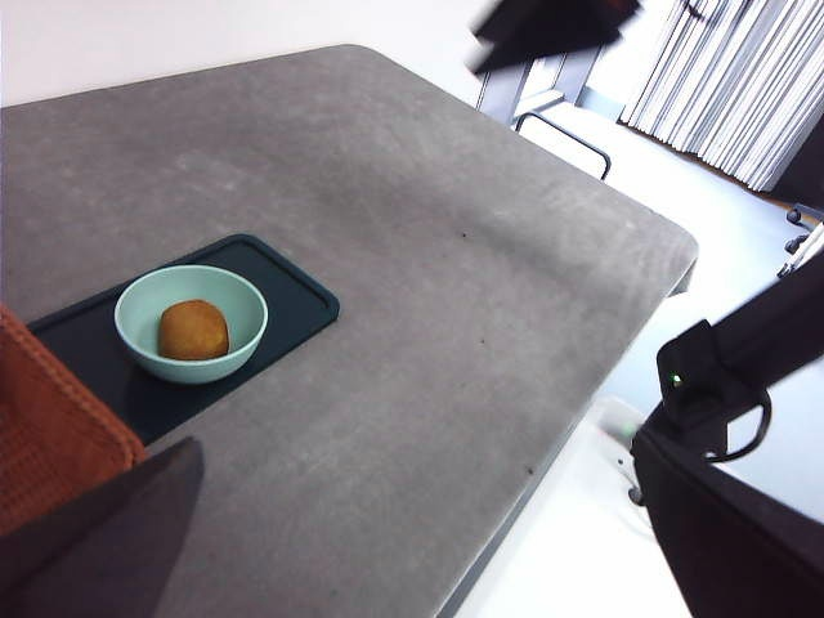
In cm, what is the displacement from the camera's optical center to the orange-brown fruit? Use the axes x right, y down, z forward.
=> (-19.4, 1.7, 50.0)
